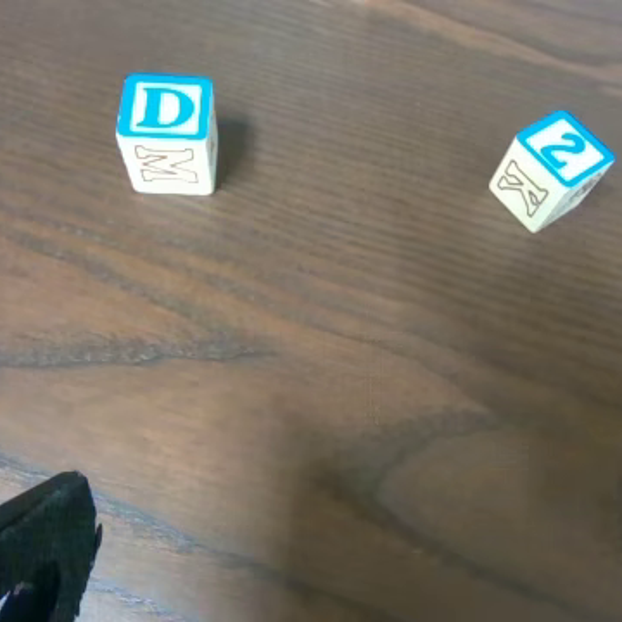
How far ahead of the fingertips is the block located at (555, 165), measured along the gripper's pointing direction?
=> 13.6 cm
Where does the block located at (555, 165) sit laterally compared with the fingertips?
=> Right 7.0 cm
